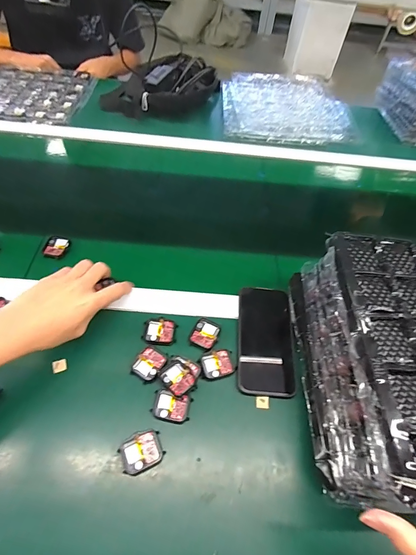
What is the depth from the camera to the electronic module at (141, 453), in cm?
35.9
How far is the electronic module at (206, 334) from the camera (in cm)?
44.8
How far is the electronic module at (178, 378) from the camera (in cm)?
40.3
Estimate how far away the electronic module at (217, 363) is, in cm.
42.3
